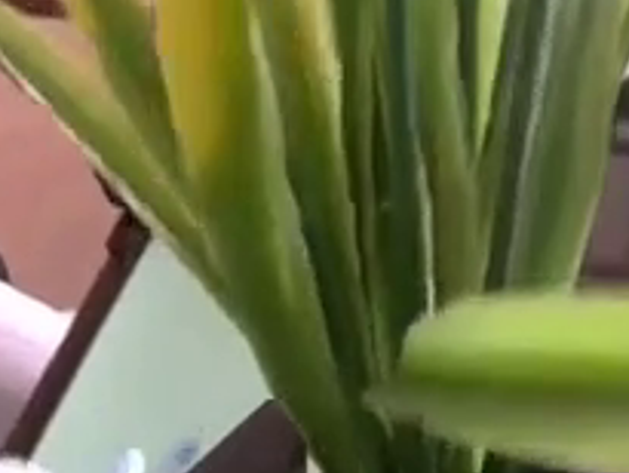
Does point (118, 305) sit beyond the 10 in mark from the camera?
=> Yes.
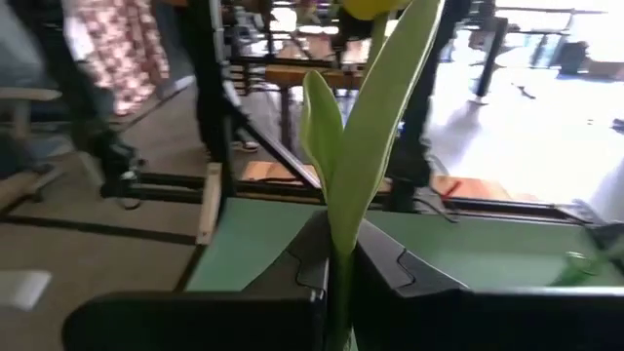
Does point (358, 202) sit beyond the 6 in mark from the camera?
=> No.
